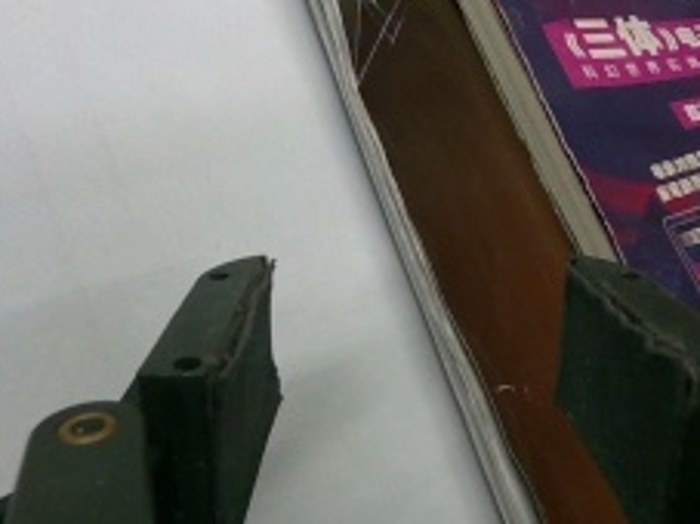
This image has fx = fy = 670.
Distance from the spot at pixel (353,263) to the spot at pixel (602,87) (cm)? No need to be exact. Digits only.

10

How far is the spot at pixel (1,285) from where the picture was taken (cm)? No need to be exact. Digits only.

13

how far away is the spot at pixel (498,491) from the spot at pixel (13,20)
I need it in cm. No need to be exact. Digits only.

16

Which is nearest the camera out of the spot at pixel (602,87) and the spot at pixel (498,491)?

spot at pixel (498,491)

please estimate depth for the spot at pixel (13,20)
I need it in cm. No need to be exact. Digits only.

16

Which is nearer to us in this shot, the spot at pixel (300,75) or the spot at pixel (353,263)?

spot at pixel (353,263)

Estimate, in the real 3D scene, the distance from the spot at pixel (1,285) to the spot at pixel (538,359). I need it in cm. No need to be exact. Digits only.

11

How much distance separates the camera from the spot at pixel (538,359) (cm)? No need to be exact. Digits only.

15

